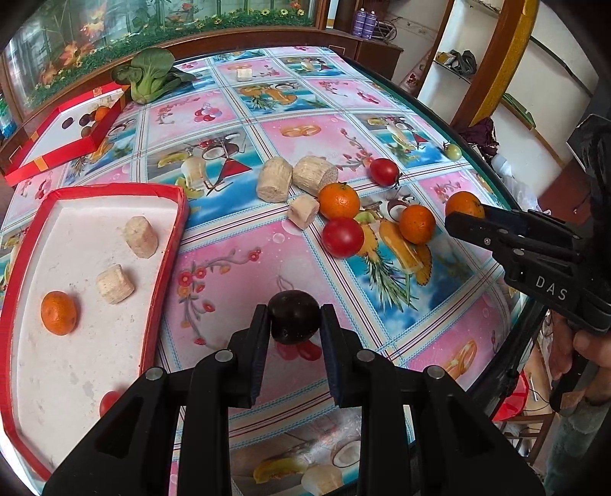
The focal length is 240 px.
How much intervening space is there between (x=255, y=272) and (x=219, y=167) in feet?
0.40

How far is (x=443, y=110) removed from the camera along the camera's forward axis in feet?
3.28

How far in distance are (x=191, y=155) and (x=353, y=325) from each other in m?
0.23

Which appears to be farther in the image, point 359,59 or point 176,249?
point 359,59

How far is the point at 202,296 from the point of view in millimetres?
158

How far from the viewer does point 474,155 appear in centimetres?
30.9

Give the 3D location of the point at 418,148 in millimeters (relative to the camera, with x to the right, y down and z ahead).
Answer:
(183, -149, 287)

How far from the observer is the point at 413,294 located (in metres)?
0.17

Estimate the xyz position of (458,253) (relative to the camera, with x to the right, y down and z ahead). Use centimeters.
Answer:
(17.0, 0.3, 20.0)

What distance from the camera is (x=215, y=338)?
0.476 feet

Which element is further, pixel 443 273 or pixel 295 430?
pixel 443 273

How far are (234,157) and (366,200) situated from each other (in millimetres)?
143

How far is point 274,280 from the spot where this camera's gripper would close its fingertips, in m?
0.04

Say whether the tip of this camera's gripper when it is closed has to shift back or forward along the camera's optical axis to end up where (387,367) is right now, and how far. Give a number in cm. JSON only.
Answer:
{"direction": "back", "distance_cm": 6.3}

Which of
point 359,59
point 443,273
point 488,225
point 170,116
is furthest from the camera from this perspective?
point 359,59

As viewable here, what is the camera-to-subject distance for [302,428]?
0.12m

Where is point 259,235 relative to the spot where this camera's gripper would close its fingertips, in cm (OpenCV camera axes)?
(-2.8, -4.7, 5.7)

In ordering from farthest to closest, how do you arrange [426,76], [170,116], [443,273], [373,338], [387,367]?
[426,76]
[170,116]
[443,273]
[373,338]
[387,367]

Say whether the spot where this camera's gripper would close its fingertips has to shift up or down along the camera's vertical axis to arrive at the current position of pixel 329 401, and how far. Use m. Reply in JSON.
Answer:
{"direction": "down", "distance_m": 0.063}

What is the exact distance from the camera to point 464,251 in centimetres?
20.2

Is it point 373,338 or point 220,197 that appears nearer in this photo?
point 373,338

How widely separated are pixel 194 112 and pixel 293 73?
236 millimetres

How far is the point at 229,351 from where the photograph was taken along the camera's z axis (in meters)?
0.08

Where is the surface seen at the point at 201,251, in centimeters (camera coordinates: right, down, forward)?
(-7.3, 0.1, 17.5)

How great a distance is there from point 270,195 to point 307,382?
14.8 centimetres

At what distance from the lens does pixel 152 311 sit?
120 mm

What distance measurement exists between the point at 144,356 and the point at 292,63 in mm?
575
